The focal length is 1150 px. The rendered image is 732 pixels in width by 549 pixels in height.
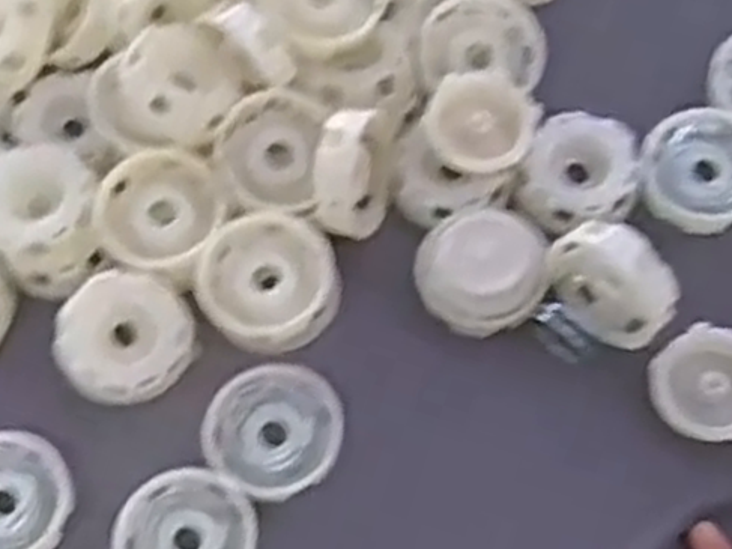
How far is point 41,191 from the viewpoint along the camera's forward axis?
0.559m

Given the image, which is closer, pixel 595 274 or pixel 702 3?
pixel 595 274

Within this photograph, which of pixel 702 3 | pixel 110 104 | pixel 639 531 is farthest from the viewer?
pixel 702 3

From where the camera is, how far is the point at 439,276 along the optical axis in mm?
536

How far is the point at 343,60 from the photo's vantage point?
581mm

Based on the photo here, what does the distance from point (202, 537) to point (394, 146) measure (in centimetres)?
21.3

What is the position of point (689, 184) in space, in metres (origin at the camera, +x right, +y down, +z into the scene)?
(0.157, -0.044, 0.563)

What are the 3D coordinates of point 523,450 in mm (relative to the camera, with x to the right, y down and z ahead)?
(72, 80, 517)

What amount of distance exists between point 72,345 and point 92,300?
0.023 meters

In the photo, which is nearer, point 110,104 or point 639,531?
point 639,531

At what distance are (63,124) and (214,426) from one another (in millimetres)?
190

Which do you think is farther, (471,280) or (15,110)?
(15,110)

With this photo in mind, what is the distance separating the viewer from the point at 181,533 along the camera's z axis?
51.1cm

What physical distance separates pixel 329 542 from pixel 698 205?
240 mm

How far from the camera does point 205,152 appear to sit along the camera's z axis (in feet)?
1.874

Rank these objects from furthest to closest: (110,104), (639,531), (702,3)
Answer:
(702,3) > (110,104) > (639,531)

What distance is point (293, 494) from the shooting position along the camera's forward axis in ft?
1.719

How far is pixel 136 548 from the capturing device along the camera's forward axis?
51.1 centimetres

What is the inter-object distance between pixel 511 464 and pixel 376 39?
22.2 centimetres

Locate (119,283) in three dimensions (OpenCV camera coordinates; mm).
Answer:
(-114, 4, 535)

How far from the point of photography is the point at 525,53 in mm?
597

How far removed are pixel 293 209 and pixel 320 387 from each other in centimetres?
8.9

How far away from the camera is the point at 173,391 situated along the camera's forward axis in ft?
1.793
